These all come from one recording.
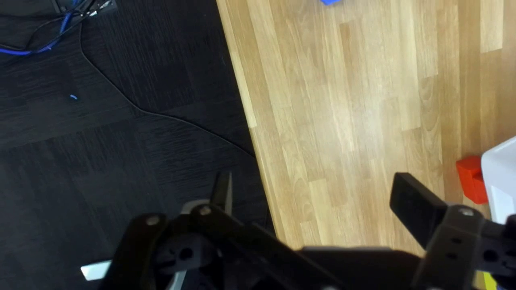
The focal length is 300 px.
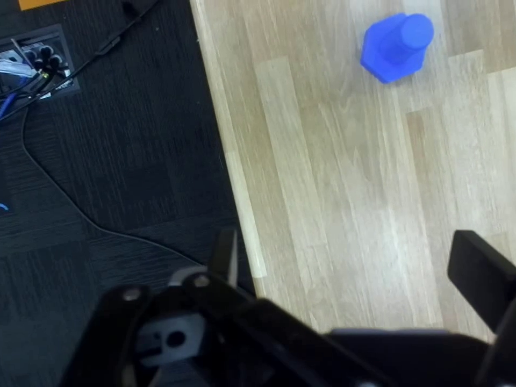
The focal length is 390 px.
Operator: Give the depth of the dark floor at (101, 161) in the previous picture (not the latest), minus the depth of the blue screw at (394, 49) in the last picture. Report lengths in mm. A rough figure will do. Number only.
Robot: 1055
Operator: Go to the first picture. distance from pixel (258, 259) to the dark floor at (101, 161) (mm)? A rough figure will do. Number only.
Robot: 1423
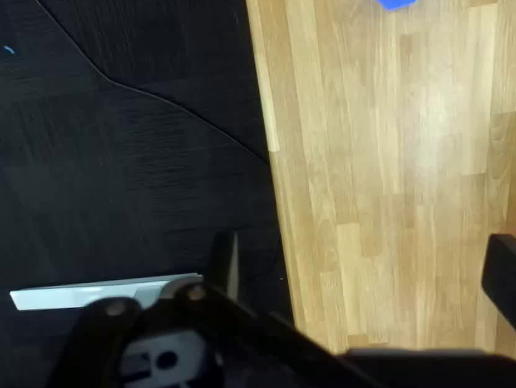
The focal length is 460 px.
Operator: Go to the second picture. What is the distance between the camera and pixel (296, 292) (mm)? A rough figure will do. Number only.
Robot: 318
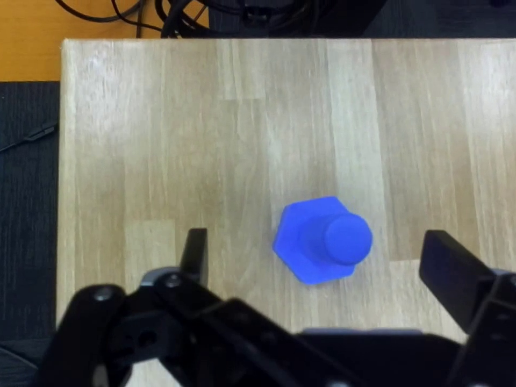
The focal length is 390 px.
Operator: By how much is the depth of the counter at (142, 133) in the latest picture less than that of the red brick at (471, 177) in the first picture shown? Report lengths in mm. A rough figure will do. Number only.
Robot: 174
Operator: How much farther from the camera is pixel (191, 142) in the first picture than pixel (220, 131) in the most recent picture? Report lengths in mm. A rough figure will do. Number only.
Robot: 1047
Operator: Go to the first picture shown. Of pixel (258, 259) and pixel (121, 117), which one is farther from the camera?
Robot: pixel (121, 117)
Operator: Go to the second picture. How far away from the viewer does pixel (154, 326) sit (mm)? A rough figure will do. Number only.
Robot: 108
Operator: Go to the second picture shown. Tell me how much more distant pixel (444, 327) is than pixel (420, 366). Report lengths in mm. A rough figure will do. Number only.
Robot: 232
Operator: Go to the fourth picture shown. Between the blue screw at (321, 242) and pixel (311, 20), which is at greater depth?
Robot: pixel (311, 20)
